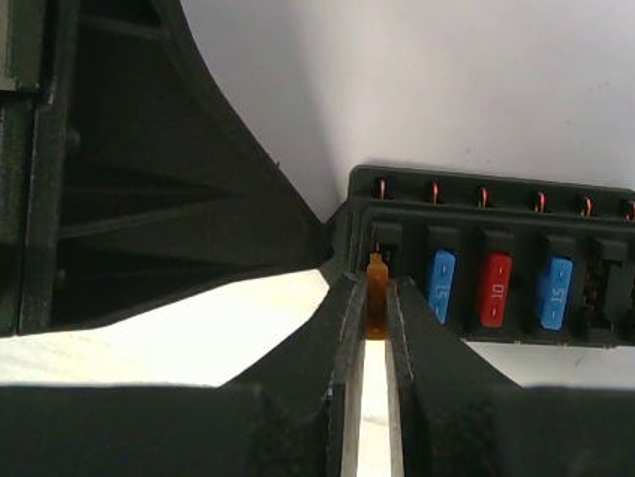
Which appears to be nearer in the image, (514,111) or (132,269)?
(132,269)

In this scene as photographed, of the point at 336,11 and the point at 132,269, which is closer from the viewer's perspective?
the point at 132,269

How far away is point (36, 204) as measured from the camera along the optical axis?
108mm

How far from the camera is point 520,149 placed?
0.177 m

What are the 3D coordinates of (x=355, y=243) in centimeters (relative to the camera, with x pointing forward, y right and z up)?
(15.9, 1.1, -0.1)

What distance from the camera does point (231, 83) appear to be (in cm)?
17.5

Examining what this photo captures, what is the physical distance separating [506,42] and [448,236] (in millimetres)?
65

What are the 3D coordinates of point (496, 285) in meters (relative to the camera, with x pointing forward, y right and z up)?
(0.151, 0.047, -0.012)

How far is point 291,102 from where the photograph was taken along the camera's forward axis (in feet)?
0.576

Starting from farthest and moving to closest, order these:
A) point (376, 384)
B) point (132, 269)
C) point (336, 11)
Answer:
point (376, 384)
point (336, 11)
point (132, 269)

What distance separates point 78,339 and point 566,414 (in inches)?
7.28

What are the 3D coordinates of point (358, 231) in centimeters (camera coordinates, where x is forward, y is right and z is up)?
(15.7, 1.1, 0.2)

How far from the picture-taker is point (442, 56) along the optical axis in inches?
6.75

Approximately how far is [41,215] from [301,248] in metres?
0.073

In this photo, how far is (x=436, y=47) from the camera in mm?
171

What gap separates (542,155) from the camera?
17.8 cm

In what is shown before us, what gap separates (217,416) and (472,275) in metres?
0.128

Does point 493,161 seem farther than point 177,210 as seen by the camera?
Yes

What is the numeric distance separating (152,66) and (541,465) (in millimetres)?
107

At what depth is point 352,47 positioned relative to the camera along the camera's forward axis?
17.1cm

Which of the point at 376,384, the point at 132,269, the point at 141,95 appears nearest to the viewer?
the point at 141,95

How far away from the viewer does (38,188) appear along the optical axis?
106 mm
